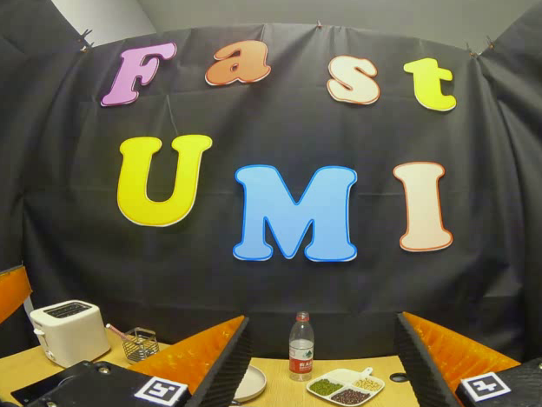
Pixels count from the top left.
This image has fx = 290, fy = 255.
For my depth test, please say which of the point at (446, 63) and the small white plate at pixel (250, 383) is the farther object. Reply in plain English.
Probably the point at (446, 63).
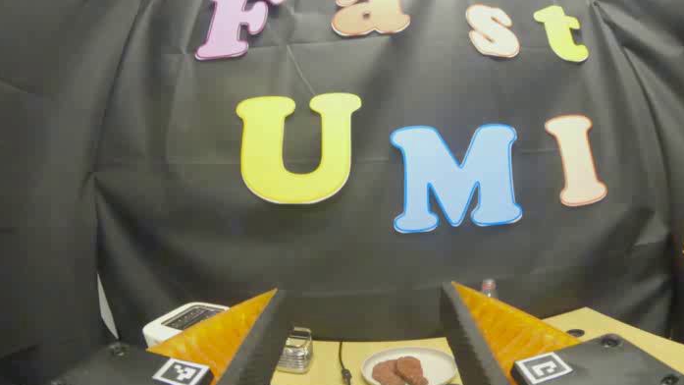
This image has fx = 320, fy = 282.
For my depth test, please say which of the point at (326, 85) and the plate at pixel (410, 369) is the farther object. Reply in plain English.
Probably the point at (326, 85).
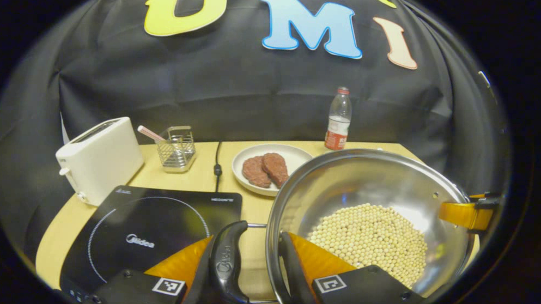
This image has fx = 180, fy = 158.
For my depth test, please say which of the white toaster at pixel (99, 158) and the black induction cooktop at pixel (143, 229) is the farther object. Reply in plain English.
Probably the white toaster.
